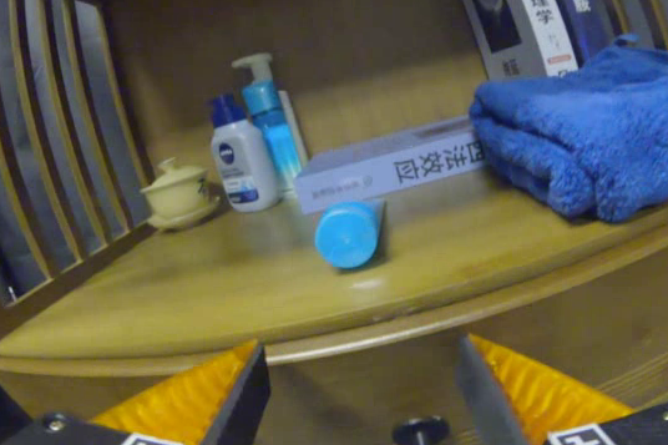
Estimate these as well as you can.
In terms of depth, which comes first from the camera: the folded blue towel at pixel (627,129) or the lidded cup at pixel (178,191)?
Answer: the folded blue towel
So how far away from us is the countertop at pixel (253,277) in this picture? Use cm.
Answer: 22.0 cm
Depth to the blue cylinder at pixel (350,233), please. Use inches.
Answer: 7.4 in
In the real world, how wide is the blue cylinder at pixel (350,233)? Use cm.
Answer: 3.1 cm
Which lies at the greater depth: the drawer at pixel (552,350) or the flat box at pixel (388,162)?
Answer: the flat box
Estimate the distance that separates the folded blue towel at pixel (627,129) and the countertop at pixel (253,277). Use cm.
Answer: 20.8 cm
